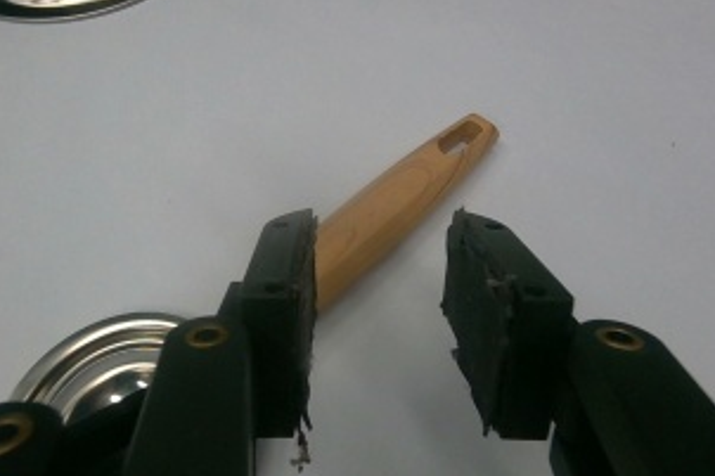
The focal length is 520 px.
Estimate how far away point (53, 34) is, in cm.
24.8
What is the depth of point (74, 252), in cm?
18.7
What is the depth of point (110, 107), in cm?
22.3
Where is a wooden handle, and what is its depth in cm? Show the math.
Location: (398, 193)
Edge pixels: (373, 181), (415, 229)
Size in pixels = sqrt((415 - 373)**2 + (229 - 181)**2) = 64 px
True size ~ 2.2 cm
Distance = focal length * true size / size in pixels = 520 * 2.2 / 64 = 17.9 cm
